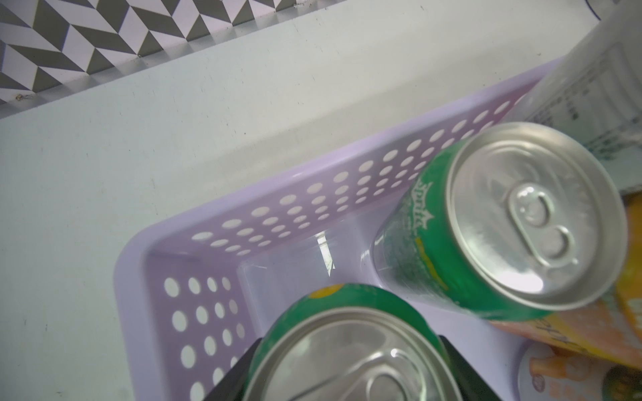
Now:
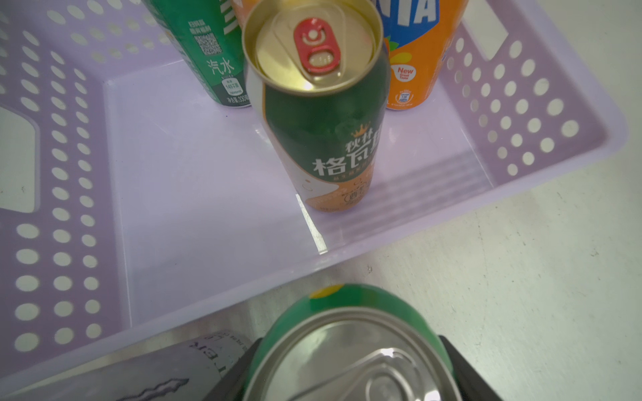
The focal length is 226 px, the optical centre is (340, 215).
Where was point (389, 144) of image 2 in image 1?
hidden
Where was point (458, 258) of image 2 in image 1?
out of view
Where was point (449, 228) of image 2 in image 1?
out of view
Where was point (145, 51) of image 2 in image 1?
[292, 232]
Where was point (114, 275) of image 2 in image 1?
out of view
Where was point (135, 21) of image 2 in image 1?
[300, 216]
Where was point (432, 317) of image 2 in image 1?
out of view
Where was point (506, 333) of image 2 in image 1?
out of view
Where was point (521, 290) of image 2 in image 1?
out of view
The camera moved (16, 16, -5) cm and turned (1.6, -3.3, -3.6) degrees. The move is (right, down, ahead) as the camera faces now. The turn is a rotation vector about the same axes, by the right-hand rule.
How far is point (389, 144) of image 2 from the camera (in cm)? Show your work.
In image 1: hidden, so can't triangulate
Depth by eye ≈ 20.8 cm
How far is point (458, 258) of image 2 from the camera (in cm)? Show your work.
In image 1: out of view, so can't triangulate
Depth by eye ≈ 18.1 cm
